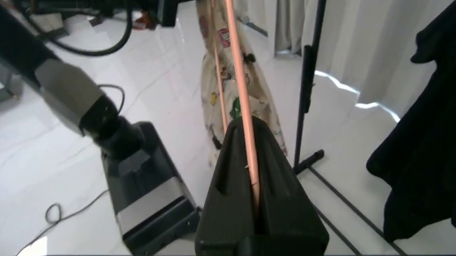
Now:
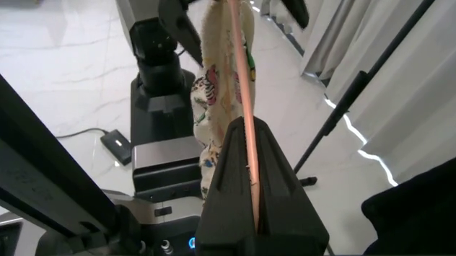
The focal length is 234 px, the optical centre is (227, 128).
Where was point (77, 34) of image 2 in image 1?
hidden
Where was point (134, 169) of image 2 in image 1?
[123, 236]
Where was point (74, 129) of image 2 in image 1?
[89, 198]
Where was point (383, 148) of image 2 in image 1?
[377, 93]
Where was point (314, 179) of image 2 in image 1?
[321, 152]
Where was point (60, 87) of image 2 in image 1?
[65, 165]
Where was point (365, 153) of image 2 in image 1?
[363, 105]
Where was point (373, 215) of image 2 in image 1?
[380, 171]
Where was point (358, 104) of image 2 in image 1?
[338, 60]
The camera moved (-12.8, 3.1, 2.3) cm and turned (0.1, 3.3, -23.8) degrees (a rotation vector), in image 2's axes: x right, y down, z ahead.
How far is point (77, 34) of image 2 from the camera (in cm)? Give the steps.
Match in image 1: hidden, so can't triangulate
Depth by eye ≈ 189.3 cm
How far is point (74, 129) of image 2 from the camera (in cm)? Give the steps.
Match in image 1: (89, 198)
Lens distortion: small
Corrected for the turn = (89, 198) rotated by (-0.1, -3.3, 23.8) degrees = (53, 134)
Shift in x = 53 − 74 = -21 px
Pixels from centre = 53 − 227 = -174 px
Depth = (focal length × move right − pixels from centre × move ahead) / shift = (234 × (-12.8) − (-174) × 2.3) / (-21) = (-2995.2 − (-400.2)) / (-21) = -2595 / (-21) = 123.6 cm
